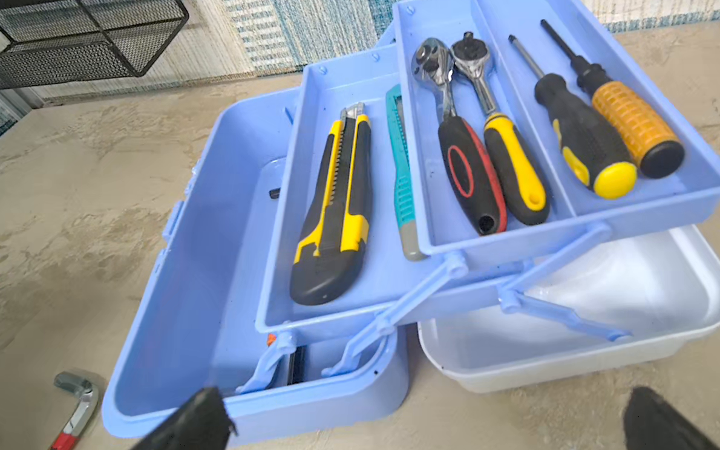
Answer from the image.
How far away does point (383, 137) sit from the point where this was shot in inches? Answer in a sentence. Seen from the camera, point (383, 137) lies at a depth of 11.4 inches.
Would you say point (25, 352) or point (391, 107) is farther from the camera? Answer in a sentence. Of point (25, 352) and point (391, 107), the one with the larger depth is point (25, 352).
How far from the camera would you say point (615, 89) is in inches? Answer in a sentence. In this image, the depth of point (615, 89) is roughly 7.0 inches.
camera to point (85, 132) distance pls
(Unit: inches) Answer in a sentence. The camera is separated from point (85, 132) by 24.9 inches.
Could you check if point (212, 222) is closer to the camera than 20 inches? Answer yes or no. yes
